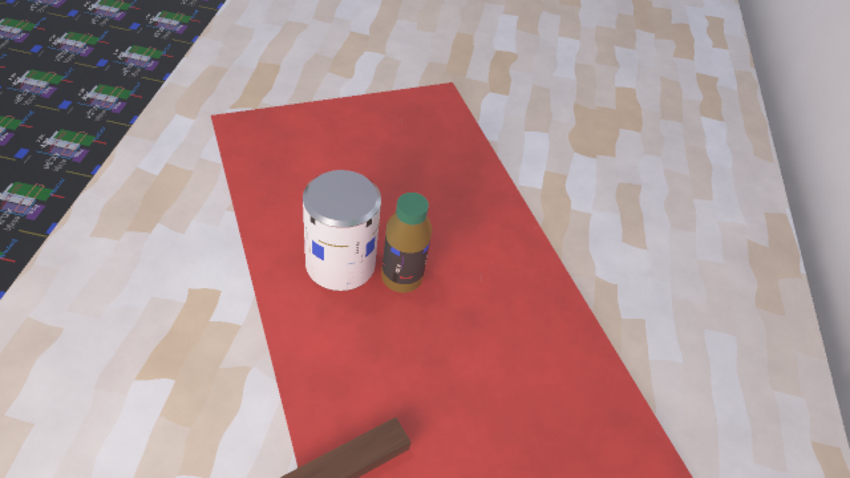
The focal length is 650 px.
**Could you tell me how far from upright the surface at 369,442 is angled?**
90 deg

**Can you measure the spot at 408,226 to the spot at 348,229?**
5.7 cm

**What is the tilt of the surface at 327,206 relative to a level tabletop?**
0 deg

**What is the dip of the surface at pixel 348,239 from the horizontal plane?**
90 deg

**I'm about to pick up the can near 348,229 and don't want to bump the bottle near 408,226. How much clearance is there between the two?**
0.8 cm

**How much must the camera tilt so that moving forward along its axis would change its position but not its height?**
50 deg

